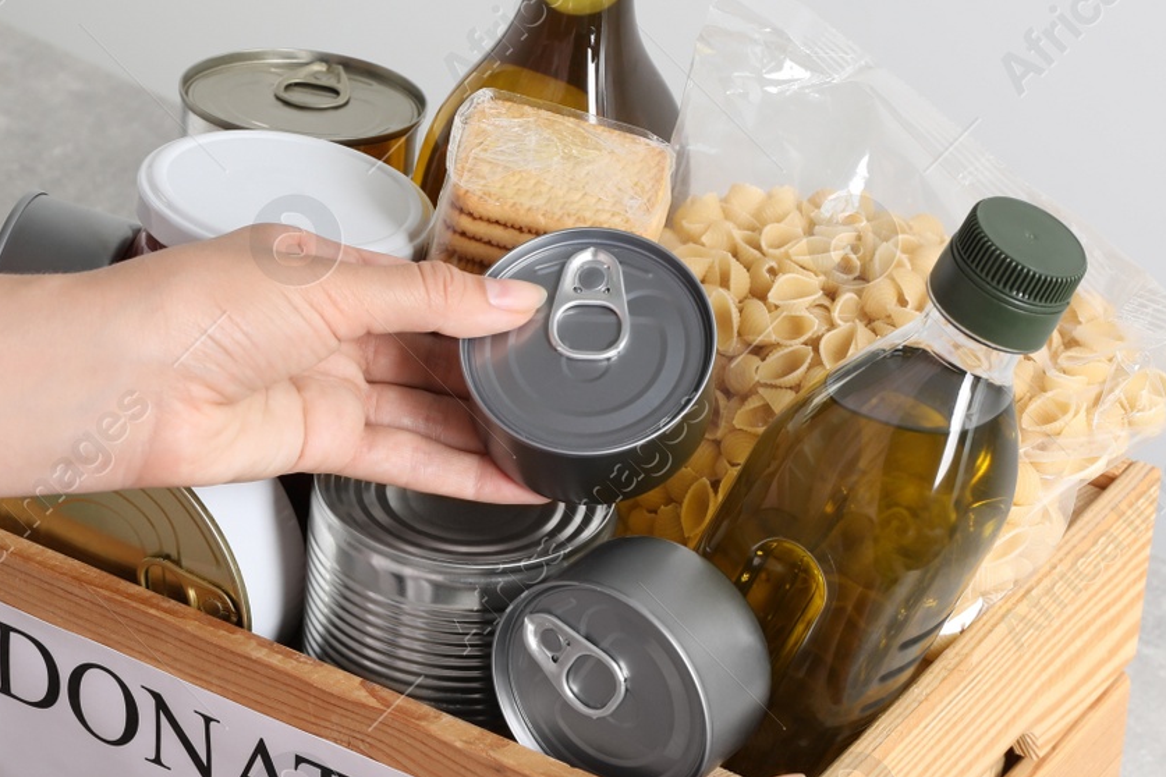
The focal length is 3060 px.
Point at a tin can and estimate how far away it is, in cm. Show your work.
Position in the image: (429, 584)
Endpoints: (307, 611), (612, 531)
Size in the image = sqrt((612 - 307)^2 + (611 - 531)^2) = 315 px
Physical size: about 8.1 cm
Distance = focal length * physical size / size in the image = 3060 * 8.1 / 315 = 78.7 cm
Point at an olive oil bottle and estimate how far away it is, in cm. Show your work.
Position in the image: (890, 490)
Endpoints: (748, 776), (1032, 205)
Size in the image = sqrt((1032 - 748)^2 + (776 - 205)^2) = 638 px
Physical size: about 16.1 cm
Distance = focal length * physical size / size in the image = 3060 * 16.1 / 638 = 77.2 cm
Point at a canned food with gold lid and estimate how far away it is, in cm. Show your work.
Position in the image: (307, 99)
Endpoints: (181, 81), (420, 116)
Size in the image = sqrt((420 - 181)^2 + (116 - 81)^2) = 242 px
Physical size: about 7.2 cm
Distance = focal length * physical size / size in the image = 3060 * 7.2 / 242 = 91.0 cm
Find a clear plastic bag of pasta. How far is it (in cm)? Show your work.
Position in the image: (860, 268)
Endpoints: (686, 89), (1105, 468)
Size in the image = sqrt((1105 - 686)^2 + (468 - 89)^2) = 565 px
Physical size: about 15.5 cm
Distance = focal length * physical size / size in the image = 3060 * 15.5 / 565 = 83.9 cm
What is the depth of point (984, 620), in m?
0.81
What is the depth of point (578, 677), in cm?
76.3
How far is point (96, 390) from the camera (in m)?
0.80
